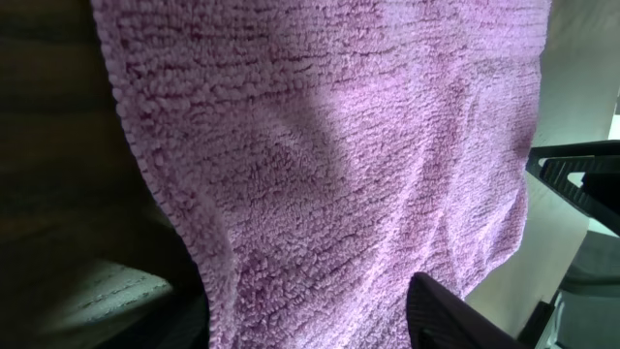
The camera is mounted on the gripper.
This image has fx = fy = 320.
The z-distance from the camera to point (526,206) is 27.1 centimetres.
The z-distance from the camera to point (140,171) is 7.2 centimetres.
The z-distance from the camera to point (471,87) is 16.7 centimetres.
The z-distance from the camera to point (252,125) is 8.9 centimetres.
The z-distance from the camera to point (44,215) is 6.6 centimetres.
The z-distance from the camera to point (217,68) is 8.0 centimetres.
